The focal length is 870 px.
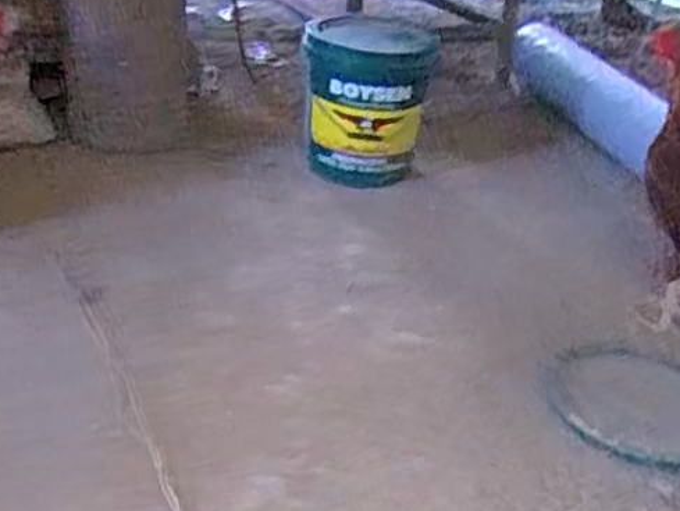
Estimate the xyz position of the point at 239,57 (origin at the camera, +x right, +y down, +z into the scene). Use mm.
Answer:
(-325, -643, 2812)

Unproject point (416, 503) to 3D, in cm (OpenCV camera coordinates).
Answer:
(10.0, 32.1, 112.9)

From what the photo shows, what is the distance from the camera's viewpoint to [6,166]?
203.1 centimetres

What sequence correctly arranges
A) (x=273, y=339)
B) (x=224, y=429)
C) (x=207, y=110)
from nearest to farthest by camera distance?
(x=224, y=429), (x=273, y=339), (x=207, y=110)

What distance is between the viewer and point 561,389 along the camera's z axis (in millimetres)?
1360

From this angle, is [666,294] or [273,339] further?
[666,294]

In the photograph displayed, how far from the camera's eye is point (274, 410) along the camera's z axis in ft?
4.206

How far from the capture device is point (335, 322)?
1.520 m

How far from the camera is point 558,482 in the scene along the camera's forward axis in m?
1.175

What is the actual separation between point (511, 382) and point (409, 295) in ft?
1.085

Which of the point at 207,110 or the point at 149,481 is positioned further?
the point at 207,110

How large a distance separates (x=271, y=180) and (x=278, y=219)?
0.170m

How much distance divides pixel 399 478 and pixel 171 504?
0.998 feet

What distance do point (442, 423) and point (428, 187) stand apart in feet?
2.594

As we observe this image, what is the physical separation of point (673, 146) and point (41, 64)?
1420 millimetres

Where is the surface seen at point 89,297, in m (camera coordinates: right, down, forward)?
(-0.444, 0.074, 1.542)

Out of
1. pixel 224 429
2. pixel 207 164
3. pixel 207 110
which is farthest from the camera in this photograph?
pixel 207 110

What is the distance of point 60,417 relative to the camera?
1.231 m

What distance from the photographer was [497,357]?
4.706 ft

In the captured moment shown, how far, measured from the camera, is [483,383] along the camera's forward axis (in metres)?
1.366

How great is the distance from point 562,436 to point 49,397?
74.9 centimetres

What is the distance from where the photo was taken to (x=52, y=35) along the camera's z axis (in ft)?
6.706

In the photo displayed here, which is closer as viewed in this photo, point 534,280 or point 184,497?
point 184,497
